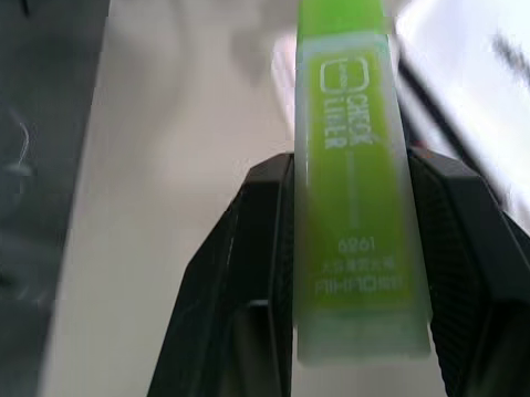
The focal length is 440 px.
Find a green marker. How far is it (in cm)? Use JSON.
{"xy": [361, 298], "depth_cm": 7.5}
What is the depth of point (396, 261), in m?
0.077
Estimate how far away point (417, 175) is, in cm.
8.4
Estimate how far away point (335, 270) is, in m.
0.078
